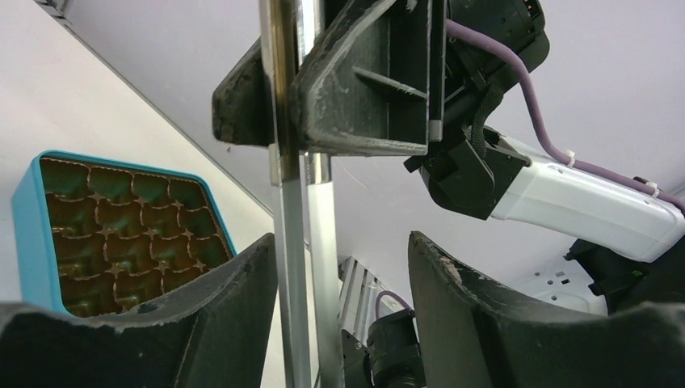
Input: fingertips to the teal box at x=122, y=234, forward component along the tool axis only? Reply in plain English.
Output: Counting only the direction the gripper points, the teal box at x=122, y=234 is ahead of the jaw tips by 11.2 cm.
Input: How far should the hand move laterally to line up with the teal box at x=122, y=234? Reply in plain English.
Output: Compared with the fingertips, the teal box at x=122, y=234 sits off to the side by 22.6 cm to the left.
